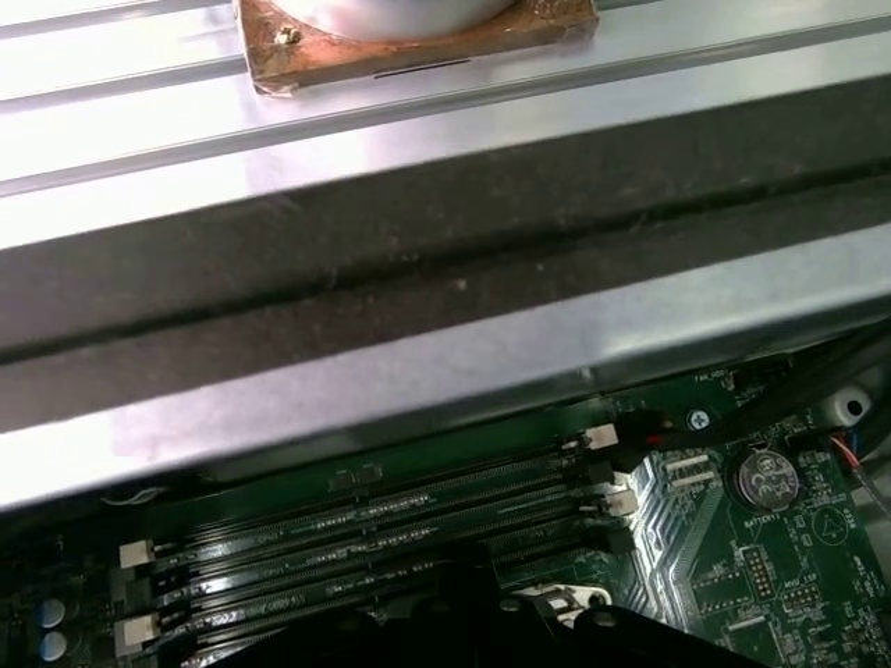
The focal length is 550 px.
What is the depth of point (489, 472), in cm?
18.2
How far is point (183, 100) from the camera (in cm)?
23.8
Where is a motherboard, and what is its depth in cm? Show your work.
Pixel: (734, 543)
Edges: (96, 517), (858, 517)
Apparent size = 858 - 96 = 762 px
Real size: about 25.2 cm
Distance = focal length * real size / apparent size = 550 * 25.2 / 762 = 18.2 cm
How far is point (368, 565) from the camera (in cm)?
17.4
